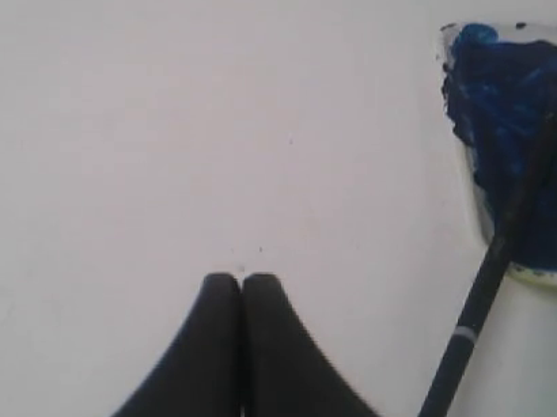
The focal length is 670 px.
**Question:** What is the depth value of the spot at x=402, y=110?
**Answer:** 41.8 centimetres

**Question:** How much farther away does the spot at x=324, y=18 sit than the tray seen at x=478, y=201?
**Answer:** 16.8 centimetres

**Question:** Along the viewing direction, how far away is the brush seen at x=478, y=323?
**Answer:** 28.8 centimetres

**Question:** Could you figure out which of the spot at x=40, y=359 and the spot at x=137, y=146 is farther away?
**Answer:** the spot at x=137, y=146

**Question:** what's the real distance the spot at x=402, y=110 to the tray seen at x=478, y=201
**Answer:** 9.1 centimetres

**Question:** So how far away from us is the spot at x=440, y=120 in this picture?
**Answer:** 40.9 centimetres

